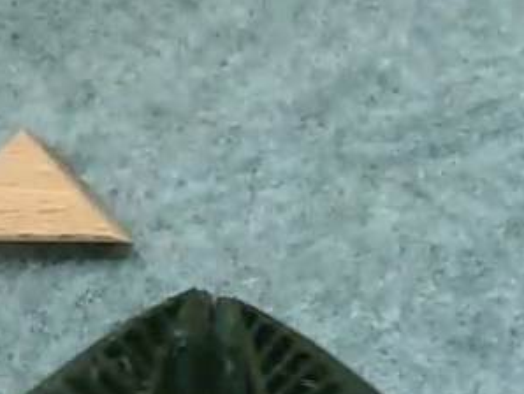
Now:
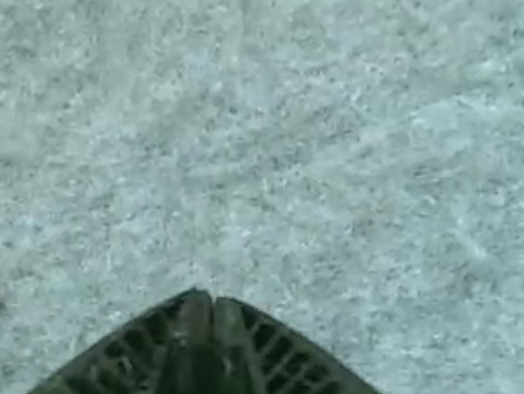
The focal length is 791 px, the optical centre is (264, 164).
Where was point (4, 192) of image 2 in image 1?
[150, 142]
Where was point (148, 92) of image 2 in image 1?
[309, 60]
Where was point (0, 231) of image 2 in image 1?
[142, 180]
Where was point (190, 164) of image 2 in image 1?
[346, 139]
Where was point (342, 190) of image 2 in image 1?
[499, 188]
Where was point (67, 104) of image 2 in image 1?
[225, 62]
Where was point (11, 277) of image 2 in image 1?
[148, 227]
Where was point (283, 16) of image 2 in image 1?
[458, 2]
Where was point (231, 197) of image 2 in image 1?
[383, 179]
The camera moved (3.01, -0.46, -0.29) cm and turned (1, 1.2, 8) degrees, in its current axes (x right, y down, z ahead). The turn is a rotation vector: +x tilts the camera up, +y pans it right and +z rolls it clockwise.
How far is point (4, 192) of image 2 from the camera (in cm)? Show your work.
Same point in image 1: (150, 142)
Lens distortion: small
Corrected for the turn = (150, 142) rotated by (-1, -1.2, -8) degrees = (132, 173)
Disparity in x = 132 - 4 = 128 px
Pixels from centre = 132 - 264 = -132 px
Depth = (focal length * move right - pixels from centre * move ahead) / disparity = (791 * 3.01 - (-132) * (-0.29)) / 128 = (2380.91 - 38.28) / 128 = 2342.63 / 128 = 18.3 cm
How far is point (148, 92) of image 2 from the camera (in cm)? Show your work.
Same point in image 1: (309, 60)
Lens distortion: small
Corrected for the turn = (309, 60) rotated by (-1, -1.2, -8) degrees = (278, 70)
Disparity in x = 278 - 148 = 130 px
Pixels from centre = 278 - 264 = 14 px
Depth = (focal length * move right - pixels from centre * move ahead) / disparity = (791 * 3.01 - 14 * (-0.29)) / 130 = (2380.91 - (-4.06)) / 130 = 2384.97 / 130 = 18.3 cm
